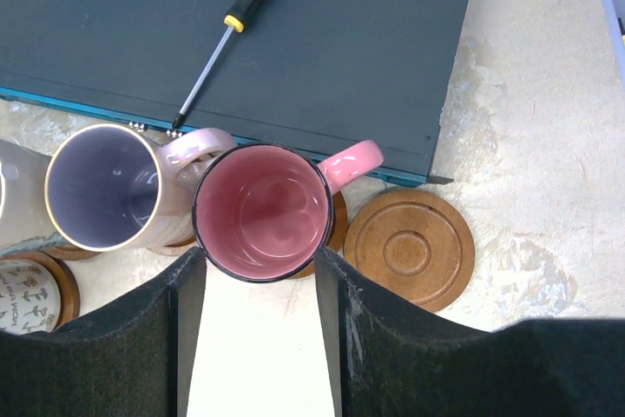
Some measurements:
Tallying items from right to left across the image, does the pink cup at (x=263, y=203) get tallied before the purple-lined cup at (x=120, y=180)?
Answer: Yes
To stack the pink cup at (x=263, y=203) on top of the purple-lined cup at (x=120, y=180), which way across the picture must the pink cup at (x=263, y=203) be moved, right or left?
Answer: Left
